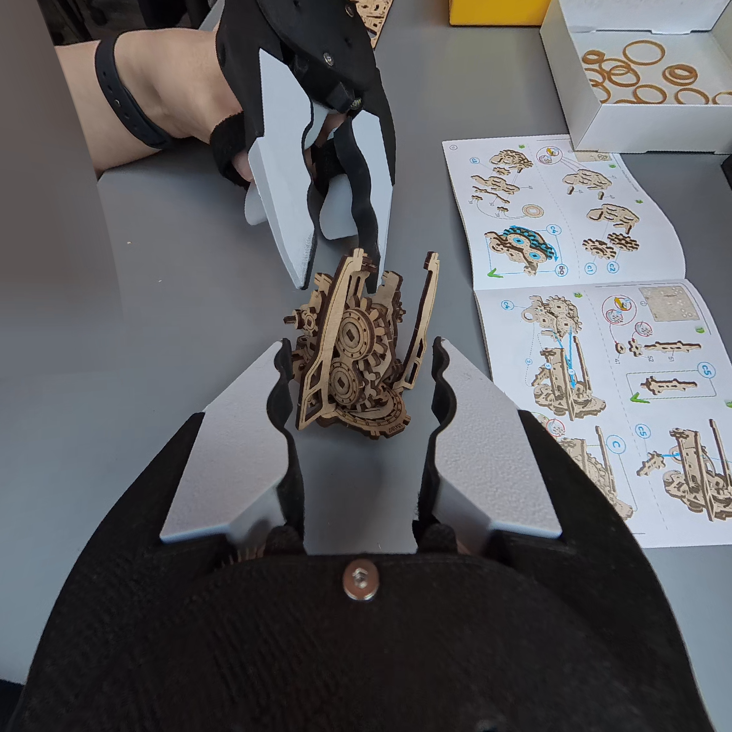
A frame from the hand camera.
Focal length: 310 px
- From where the camera is, is the grey desk at (x=158, y=396) the more distant one compared to the spot at pixel (x=443, y=453)?
[1] Yes [2] No
- 1
- the spot at pixel (x=339, y=369) vs the spot at pixel (x=715, y=464), which is further away
[1] the spot at pixel (x=339, y=369) [2] the spot at pixel (x=715, y=464)
- 2
- Say which is more distant from the camera: the spot at pixel (x=497, y=97) or the spot at pixel (x=660, y=167).
[1] the spot at pixel (x=497, y=97) [2] the spot at pixel (x=660, y=167)
- 1
- Find the depth of the spot at pixel (x=650, y=509).
[1] 94.6 centimeters [2] 15.6 centimeters [3] 51.8 centimeters [4] 28.4 centimeters
- 2
- Need depth of the spot at pixel (x=633, y=148) from the camera.
[1] 46.6 centimeters [2] 24.7 centimeters [3] 88.1 centimeters [4] 166.6 centimeters
- 2
- Please determine how far apart the grey desk at (x=158, y=396) and the spot at pixel (x=339, y=369) are.
[1] 6.5 centimeters [2] 12.6 centimeters
- 2
